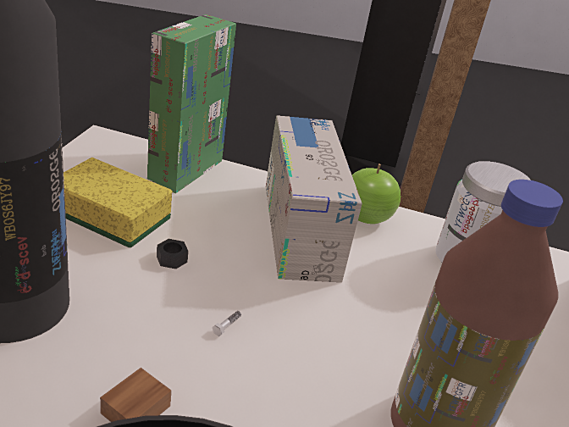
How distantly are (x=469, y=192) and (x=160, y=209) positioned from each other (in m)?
0.293

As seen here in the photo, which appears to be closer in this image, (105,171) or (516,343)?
(516,343)

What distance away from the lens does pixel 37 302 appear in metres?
0.466

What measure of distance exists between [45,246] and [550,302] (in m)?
0.335

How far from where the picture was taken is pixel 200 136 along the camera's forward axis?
68.2cm

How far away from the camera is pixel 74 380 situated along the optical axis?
0.452 meters

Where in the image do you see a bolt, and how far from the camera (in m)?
(225, 324), 0.514 m

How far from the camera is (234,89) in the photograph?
2.865 metres

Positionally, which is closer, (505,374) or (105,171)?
(505,374)

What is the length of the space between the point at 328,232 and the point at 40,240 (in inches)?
9.48

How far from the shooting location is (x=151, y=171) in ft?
2.233

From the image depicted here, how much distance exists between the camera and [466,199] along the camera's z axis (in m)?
0.592

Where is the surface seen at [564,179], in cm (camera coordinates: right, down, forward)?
(111.7, -13.7, 257.4)

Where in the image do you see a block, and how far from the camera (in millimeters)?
(135, 397), 427 millimeters

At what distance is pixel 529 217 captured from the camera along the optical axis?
0.355m

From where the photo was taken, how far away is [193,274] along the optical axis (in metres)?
0.572

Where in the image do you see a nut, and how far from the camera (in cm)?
(172, 253), 57.0 cm

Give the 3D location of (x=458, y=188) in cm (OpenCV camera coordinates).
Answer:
(16.5, -2.4, 60.7)

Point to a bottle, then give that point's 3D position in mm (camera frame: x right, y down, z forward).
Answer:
(483, 317), at (115, 60, 373)

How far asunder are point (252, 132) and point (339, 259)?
1.987 meters

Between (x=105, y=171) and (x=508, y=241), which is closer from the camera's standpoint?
(x=508, y=241)
